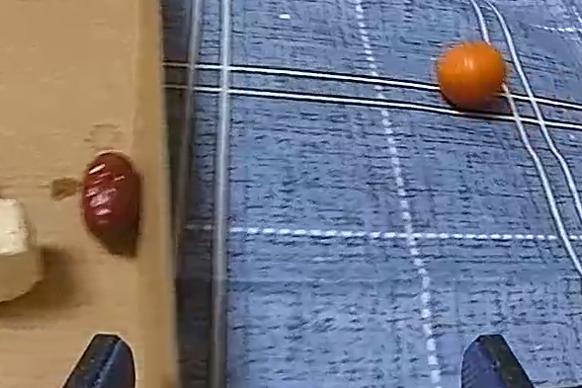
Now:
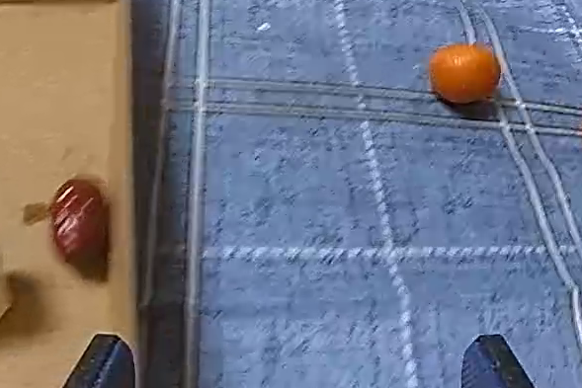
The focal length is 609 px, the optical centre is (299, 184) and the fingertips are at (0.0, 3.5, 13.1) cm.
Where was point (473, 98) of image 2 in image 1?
[485, 93]
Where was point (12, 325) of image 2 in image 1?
[42, 297]
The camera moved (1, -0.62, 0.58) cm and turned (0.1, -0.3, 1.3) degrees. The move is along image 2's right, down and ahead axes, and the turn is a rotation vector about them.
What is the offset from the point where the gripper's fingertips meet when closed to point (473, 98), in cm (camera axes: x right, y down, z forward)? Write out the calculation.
In image 1: (485, 93)
Lens distortion: too large to triangulate
Estimated depth ~ 26.7 cm
Right of the camera ~ 7.9 cm
Down from the camera ~ -3.9 cm
From the fingertips = (right, down, depth) - fingertips = (7.9, -3.9, 26.7) - (0.0, 3.5, 13.1) = (7.9, -7.4, 13.6) cm
Would the fingertips close on that exact spot? no
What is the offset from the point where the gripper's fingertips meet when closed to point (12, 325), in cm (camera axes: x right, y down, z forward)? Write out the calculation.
In image 1: (42, 297)
Lens distortion: too large to triangulate
Estimated depth ~ 16.6 cm
Right of the camera ~ -8.7 cm
Down from the camera ~ 4.3 cm
From the fingertips = (right, down, depth) - fingertips = (-8.7, 4.3, 16.6) - (0.0, 3.5, 13.1) = (-8.7, 0.8, 3.5) cm
Would the fingertips close on that exact spot? no
